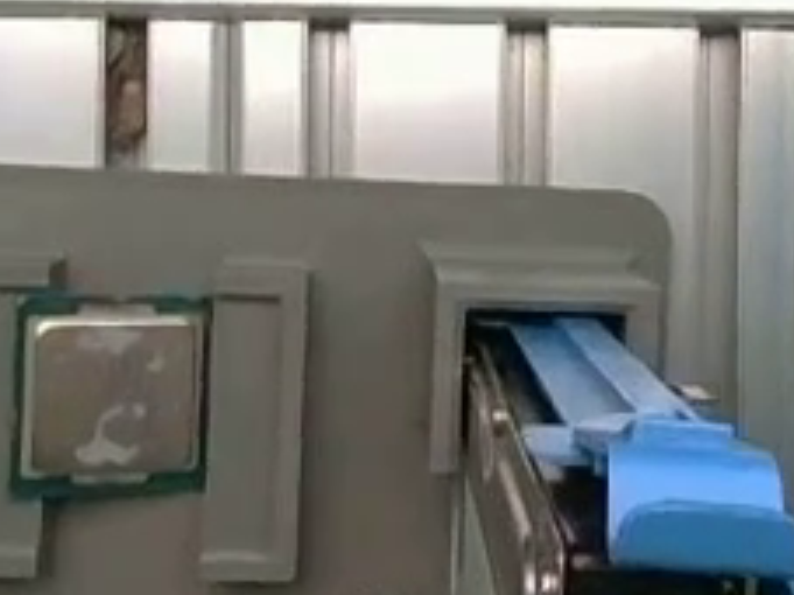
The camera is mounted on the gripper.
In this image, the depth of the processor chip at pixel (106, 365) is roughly 26 cm.
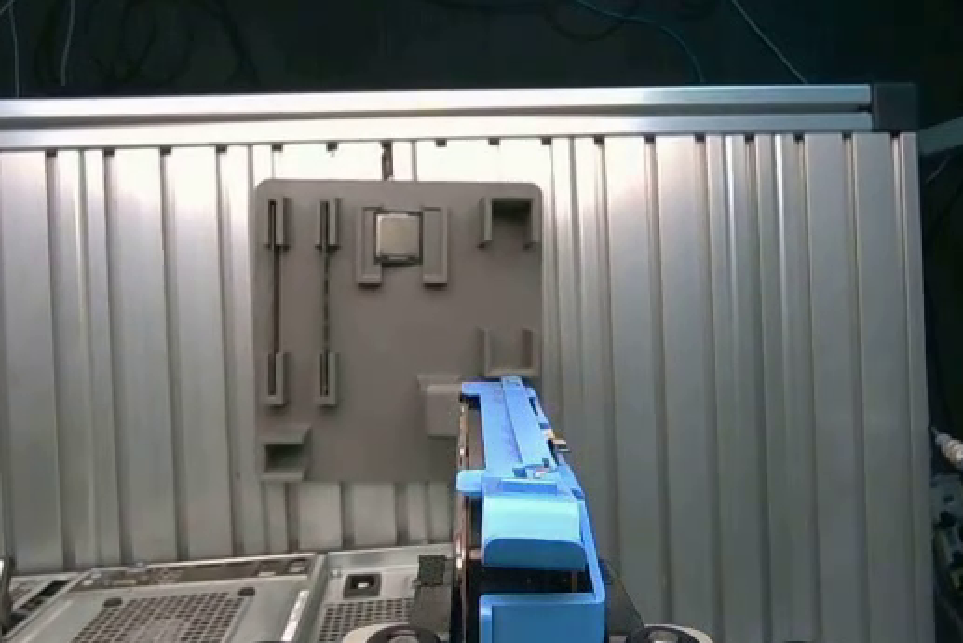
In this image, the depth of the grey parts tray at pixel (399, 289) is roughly 53 cm.
